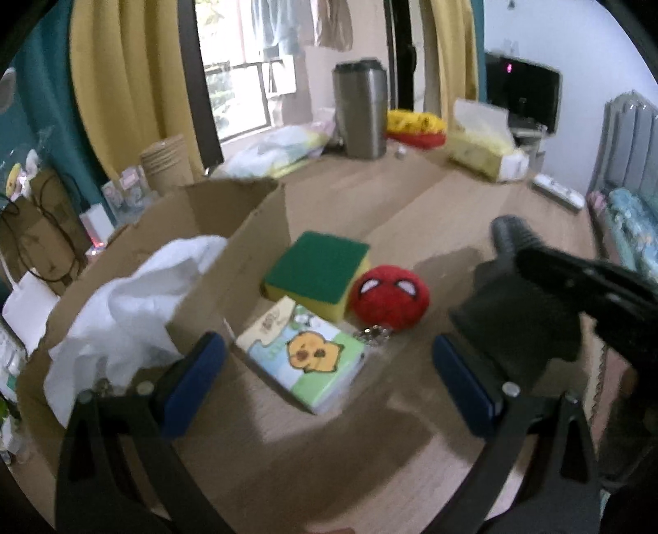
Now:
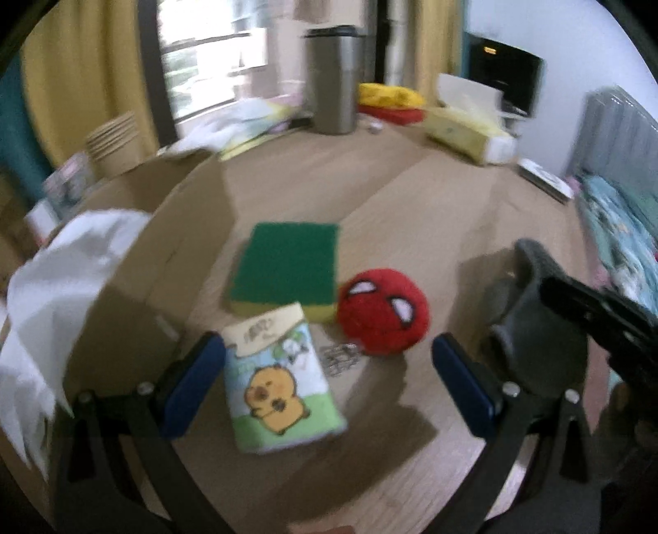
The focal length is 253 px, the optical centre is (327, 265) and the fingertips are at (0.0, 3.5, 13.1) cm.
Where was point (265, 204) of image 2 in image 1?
[303, 221]
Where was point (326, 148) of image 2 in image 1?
[357, 172]
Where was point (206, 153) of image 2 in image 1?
[270, 183]
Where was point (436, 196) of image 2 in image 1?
[452, 212]
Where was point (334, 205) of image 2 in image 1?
[363, 221]
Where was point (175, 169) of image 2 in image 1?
[238, 191]
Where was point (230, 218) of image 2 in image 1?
[288, 237]
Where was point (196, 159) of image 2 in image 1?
[260, 186]
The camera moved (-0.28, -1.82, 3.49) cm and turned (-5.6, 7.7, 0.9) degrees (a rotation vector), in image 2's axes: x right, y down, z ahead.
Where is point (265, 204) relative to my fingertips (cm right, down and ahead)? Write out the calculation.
Match in image 1: (303, 221)
Lens distortion: too large to triangulate
Estimated depth ≈ 22.1 cm
Right of the camera ≈ -5.6 cm
Down from the camera ≈ -5.5 cm
From the fingertips = (right, down, depth) - fingertips = (-5.6, -5.5, 22.1) - (0.0, 3.5, 13.1) = (-5.6, -9.0, 9.0) cm
Would the fingertips close on that exact spot? no
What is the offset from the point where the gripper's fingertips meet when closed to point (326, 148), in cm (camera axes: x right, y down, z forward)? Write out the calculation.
Match in image 1: (357, 172)
Lens distortion: small
Without the rotation = (357, 172) rotated by (5.6, -7.7, -0.9) degrees = (322, 143)
Shift in y = 143 - 148 = -5 px, too small to triangulate
Estimated depth ≈ 29.9 cm
Right of the camera ≈ -0.1 cm
Down from the camera ≈ -14.9 cm
From the fingertips = (right, down, depth) - fingertips = (-0.1, -14.9, 29.9) - (0.0, 3.5, 13.1) = (-0.1, -18.4, 16.8) cm
Would the fingertips close on that exact spot? no
